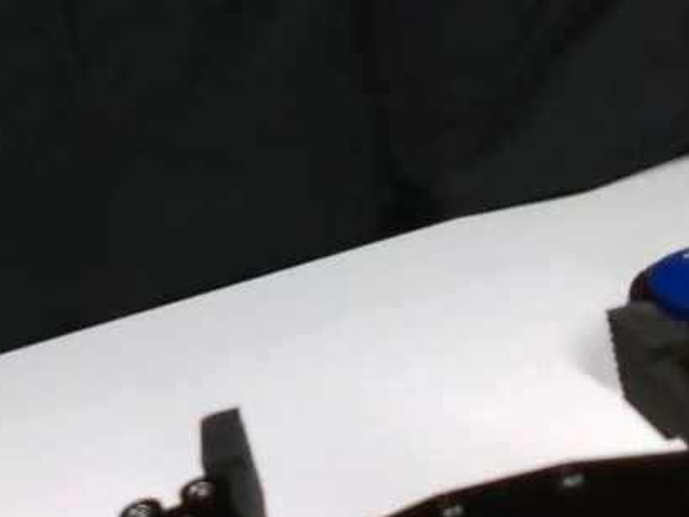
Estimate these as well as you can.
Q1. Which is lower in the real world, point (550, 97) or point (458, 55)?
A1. Point (550, 97)

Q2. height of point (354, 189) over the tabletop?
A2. 34 mm

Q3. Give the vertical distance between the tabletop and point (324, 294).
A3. 0 mm

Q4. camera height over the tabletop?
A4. 201 mm

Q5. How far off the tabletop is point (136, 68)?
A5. 141 mm

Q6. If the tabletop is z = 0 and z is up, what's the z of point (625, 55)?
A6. 75 mm

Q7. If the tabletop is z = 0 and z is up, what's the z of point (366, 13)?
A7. 135 mm

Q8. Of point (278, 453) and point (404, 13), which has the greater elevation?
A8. Point (404, 13)

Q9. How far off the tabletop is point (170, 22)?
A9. 160 mm

